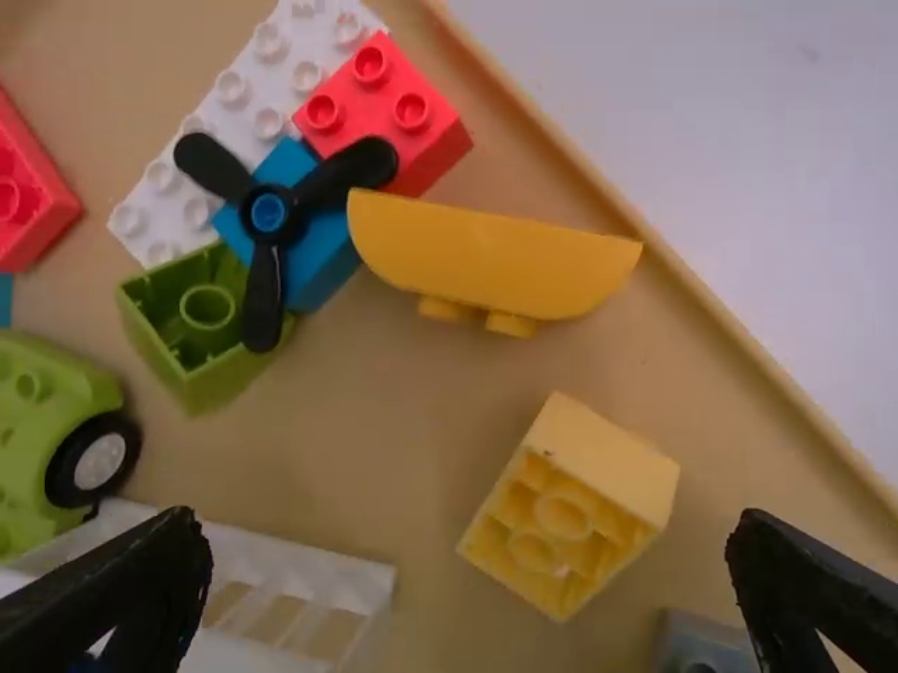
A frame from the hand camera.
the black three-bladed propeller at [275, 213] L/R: left
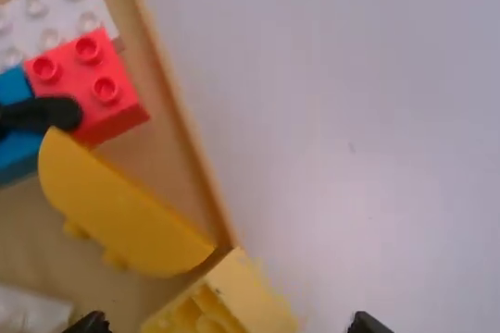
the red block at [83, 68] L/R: left
